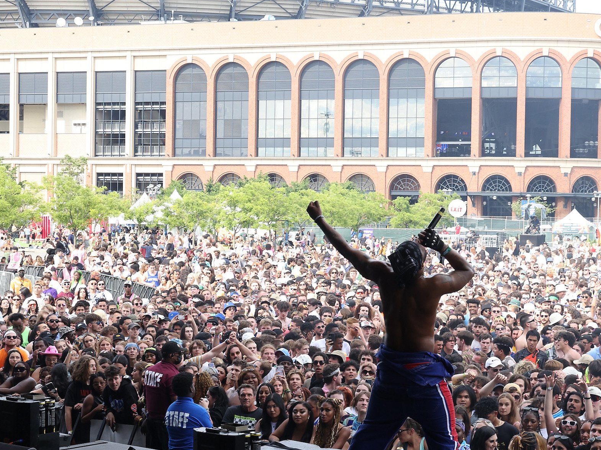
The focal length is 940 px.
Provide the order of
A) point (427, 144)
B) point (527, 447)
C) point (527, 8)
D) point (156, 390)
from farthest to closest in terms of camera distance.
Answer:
1. point (527, 8)
2. point (427, 144)
3. point (156, 390)
4. point (527, 447)

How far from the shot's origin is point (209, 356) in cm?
1149

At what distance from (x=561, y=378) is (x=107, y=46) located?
53364mm

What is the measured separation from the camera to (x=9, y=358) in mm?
10583

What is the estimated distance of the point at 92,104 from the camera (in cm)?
5913

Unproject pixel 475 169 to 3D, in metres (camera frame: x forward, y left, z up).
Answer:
(55.98, -10.40, 3.30)

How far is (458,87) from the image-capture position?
56750 millimetres

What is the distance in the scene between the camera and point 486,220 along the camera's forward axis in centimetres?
4379

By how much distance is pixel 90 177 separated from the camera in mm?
58490

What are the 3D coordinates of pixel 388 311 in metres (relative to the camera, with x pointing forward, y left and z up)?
(5.87, -0.55, -0.54)

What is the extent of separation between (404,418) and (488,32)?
52921 mm

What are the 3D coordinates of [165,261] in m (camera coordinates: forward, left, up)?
(27.85, 4.02, -1.08)

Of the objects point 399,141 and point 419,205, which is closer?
point 419,205

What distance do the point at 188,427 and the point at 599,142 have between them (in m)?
53.5

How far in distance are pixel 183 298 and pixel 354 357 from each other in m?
7.43

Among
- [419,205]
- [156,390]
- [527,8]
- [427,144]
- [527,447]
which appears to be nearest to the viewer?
[527,447]

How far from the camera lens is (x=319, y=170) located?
187 feet

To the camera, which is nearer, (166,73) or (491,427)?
(491,427)

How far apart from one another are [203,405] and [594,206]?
51.2 m

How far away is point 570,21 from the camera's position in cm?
5597

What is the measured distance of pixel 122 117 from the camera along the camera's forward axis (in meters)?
59.5

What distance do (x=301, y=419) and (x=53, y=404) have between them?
231 centimetres

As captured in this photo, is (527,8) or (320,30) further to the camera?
(527,8)
